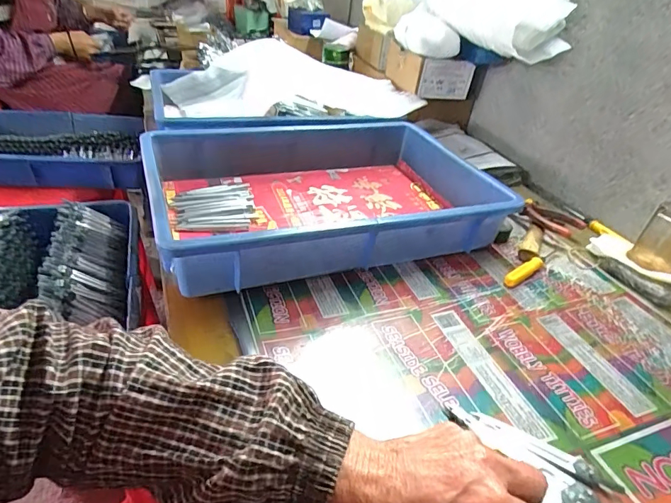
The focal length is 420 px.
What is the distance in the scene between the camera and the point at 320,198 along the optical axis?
629 millimetres

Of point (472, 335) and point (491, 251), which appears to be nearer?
point (472, 335)

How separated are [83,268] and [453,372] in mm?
505

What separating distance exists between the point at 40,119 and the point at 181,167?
2.141ft

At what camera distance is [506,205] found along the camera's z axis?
1.683 feet

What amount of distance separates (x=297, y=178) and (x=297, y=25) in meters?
0.75

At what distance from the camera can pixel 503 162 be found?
73.7 cm

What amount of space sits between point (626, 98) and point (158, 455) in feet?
2.27

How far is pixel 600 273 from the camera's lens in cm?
55.6

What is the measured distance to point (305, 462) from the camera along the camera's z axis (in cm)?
23.7

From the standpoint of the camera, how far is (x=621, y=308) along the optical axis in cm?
50.2

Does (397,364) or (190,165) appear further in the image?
(190,165)

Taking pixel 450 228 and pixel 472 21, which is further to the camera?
pixel 472 21

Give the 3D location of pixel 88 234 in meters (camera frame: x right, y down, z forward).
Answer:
(-0.389, -0.027, 0.656)

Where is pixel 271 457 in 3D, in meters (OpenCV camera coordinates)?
(-0.035, 0.112, 0.230)

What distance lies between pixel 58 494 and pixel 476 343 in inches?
35.79

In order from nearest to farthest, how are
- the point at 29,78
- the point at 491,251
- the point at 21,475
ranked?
the point at 21,475 < the point at 491,251 < the point at 29,78

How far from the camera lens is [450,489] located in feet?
0.75

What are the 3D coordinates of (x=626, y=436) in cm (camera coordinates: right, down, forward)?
(24.6, 15.7, 36.2)

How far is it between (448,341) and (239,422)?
24.6 centimetres

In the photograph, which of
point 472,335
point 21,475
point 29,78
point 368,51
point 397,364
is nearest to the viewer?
point 21,475

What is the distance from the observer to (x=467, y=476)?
9.08 inches

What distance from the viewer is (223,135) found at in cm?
60.3
